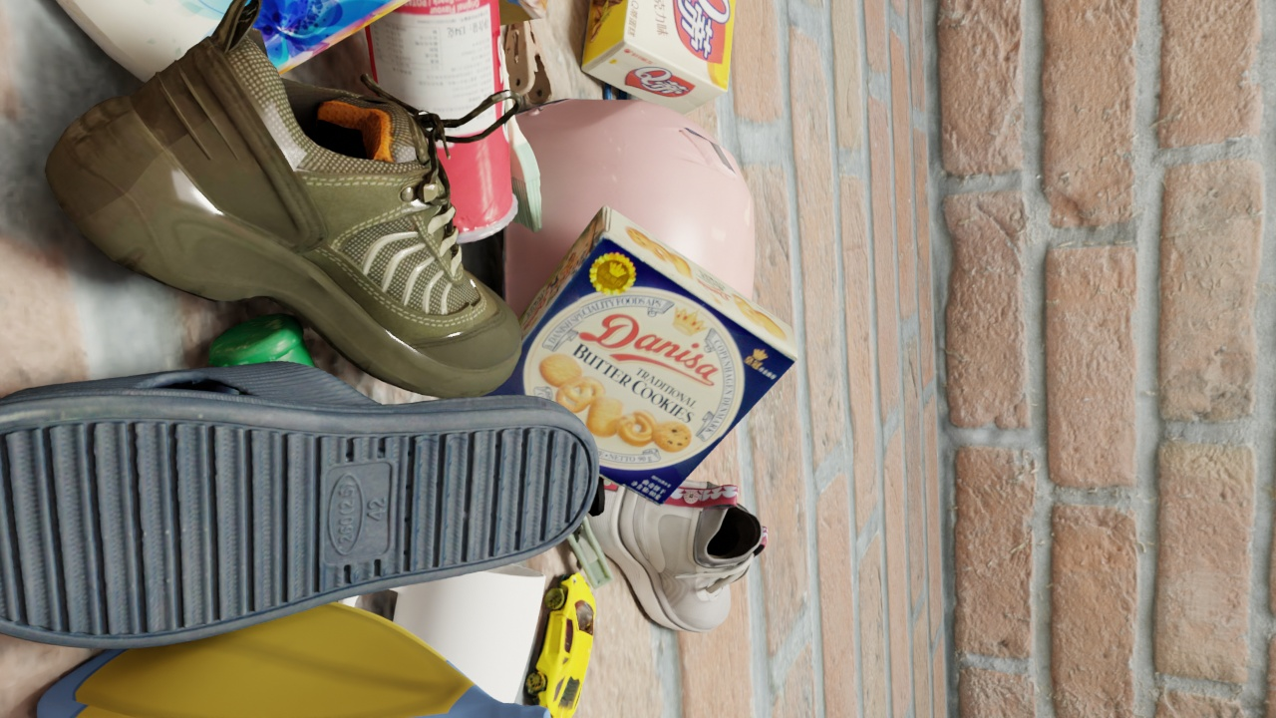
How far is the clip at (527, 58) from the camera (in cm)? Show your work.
Edge pixels: (512, 24), (535, 105)
True span across the line of sight ~ 5.9 cm
Apparent span = sqrt((535 - 512)**2 + (105 - 24)**2) = 84 px
Focal length ~ 910 px
Depth = focal length * true span / apparent span = 910 * 5.9 / 84 = 63.9 cm
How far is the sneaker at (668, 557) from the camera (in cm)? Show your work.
Edge pixels: (594, 533), (766, 533)
True span across the line of sight ~ 14.9 cm
Apparent span = 766 - 594 = 172 px
Depth = focal length * true span / apparent span = 910 * 14.9 / 172 = 78.8 cm
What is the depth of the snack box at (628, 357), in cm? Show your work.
Edge pixels: (546, 281), (737, 424)
True span across the line of sight ~ 14.8 cm
Apparent span = sqrt((737 - 546)**2 + (424 - 281)**2) = 239 px
Depth = focal length * true span / apparent span = 910 * 14.8 / 239 = 56.4 cm
